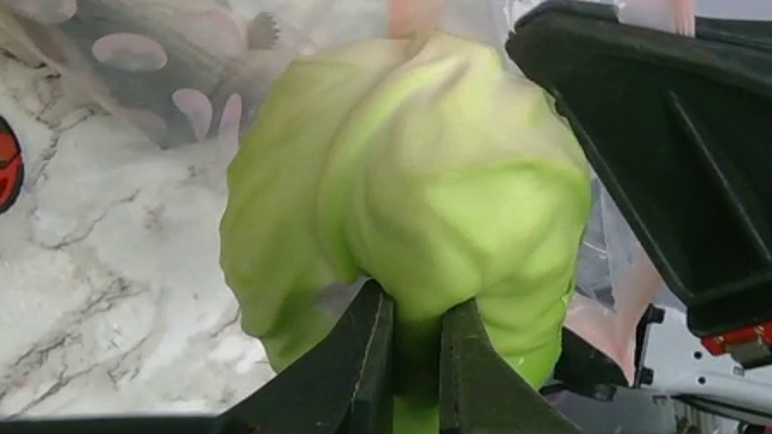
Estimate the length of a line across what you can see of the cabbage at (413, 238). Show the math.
Physical size: about 7.8 cm
Opposite edges: (228, 198), (574, 274)
Size in the image = sqrt((574 - 228)^2 + (274 - 198)^2) = 354 px
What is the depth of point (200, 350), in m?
0.406
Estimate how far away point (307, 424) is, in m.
0.074
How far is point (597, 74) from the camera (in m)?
0.151
